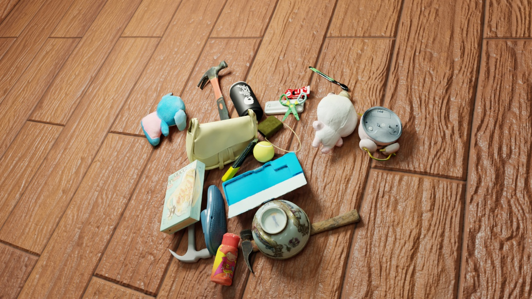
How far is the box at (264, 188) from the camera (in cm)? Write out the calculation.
Edges: (226, 200), (301, 166)
Real span parallel to the image plane: about 24.1 cm
Apparent span = sqrt((301 - 226)^2 + (200 - 166)^2) = 82 px
Focal length: about 380 px
Distance from the camera = focal length * real span / apparent span = 380 * 24.1 / 82 = 111.7 cm
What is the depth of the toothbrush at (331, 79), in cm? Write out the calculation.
Edges: (309, 66), (349, 90)
Real span parallel to the image plane: about 15.6 cm
Apparent span = sqrt((349 - 309)^2 + (90 - 66)^2) = 47 px
Distance from the camera = focal length * real span / apparent span = 380 * 15.6 / 47 = 126.1 cm
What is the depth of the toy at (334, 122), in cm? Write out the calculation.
Edges: (344, 90), (326, 153)
Real span parallel to the image plane: about 19.3 cm
Apparent span = sqrt((344 - 326)^2 + (153 - 90)^2) = 66 px
Distance from the camera = focal length * real span / apparent span = 380 * 19.3 / 66 = 111.1 cm
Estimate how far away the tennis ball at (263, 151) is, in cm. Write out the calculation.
Edges: (264, 141), (263, 162)
Real span parallel to the image plane: about 6.8 cm
Apparent span = sqrt((264 - 263)^2 + (162 - 141)^2) = 21 px
Distance from the camera = focal length * real span / apparent span = 380 * 6.8 / 21 = 123.0 cm
